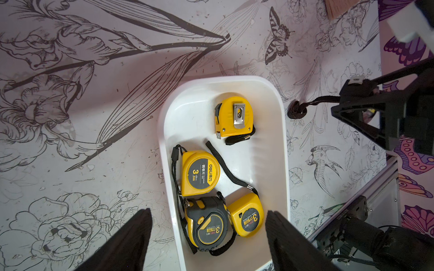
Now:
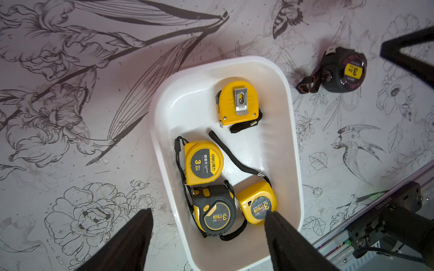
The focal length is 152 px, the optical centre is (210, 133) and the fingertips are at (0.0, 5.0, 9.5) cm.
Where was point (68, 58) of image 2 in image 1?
[62, 48]
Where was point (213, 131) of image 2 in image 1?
[209, 142]
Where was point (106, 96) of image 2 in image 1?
[101, 95]
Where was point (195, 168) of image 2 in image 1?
[193, 178]
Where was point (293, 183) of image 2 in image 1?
[282, 194]
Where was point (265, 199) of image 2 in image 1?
[254, 210]
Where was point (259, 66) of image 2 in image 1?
[258, 86]
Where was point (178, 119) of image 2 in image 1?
[177, 127]
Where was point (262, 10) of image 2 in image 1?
[257, 39]
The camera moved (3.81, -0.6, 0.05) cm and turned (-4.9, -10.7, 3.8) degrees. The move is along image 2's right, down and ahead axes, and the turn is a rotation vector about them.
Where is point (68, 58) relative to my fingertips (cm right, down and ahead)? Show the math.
Same point in image 1: (62, 48)
Lens distortion: small
Corrected for the turn = (62, 48) rotated by (4.9, 10.7, -3.8) degrees = (99, 53)
Disparity in x = 99 − 68 = 31 px
Pixels from centre = 99 − 210 = -111 px
Depth = (focal length × move right − pixels from centre × move ahead) / disparity = (152 × 3.81 − (-111) × 0.05) / 31 = (579.12 − (-5.55)) / 31 = 584.67 / 31 = 18.9 cm
Right of the camera ≈ -17.7 cm
Down from the camera ≈ -8.8 cm
From the fingertips = (right, down, depth) − fingertips = (-17.7, -8.8, 18.9) − (0.0, 5.0, 9.5) = (-17.7, -13.8, 9.4) cm
If I closed now, would that point be between the fingertips? no
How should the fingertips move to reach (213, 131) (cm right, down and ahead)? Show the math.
Same point in image 1: (209, 142)
Lens distortion: small
Corrected for the turn = (209, 142) rotated by (4.9, 10.7, -3.8) degrees = (238, 128)
Disparity in x = 238 − 213 = 25 px
Pixels from centre = 238 − 210 = 28 px
Depth = (focal length × move right − pixels from centre × move ahead) / disparity = (152 × 3.81 − 28 × 0.05) / 25 = (579.12 − 1.4) / 25 = 577.72 / 25 = 23.1 cm
Right of the camera = (x − centre x) × depth / focal length = (213 − 210) × 23.1 / 152 = 0.5 cm
Down from the camera = (y − centre y) × depth / focal length = (131 − 133) × 23.1 / 152 = -0.3 cm
From the fingertips = (right, down, depth) − fingertips = (0.5, -0.3, 23.1) − (0.0, 5.0, 9.5) = (0.5, -5.3, 13.6) cm
If I closed now, would that point be between the fingertips? no
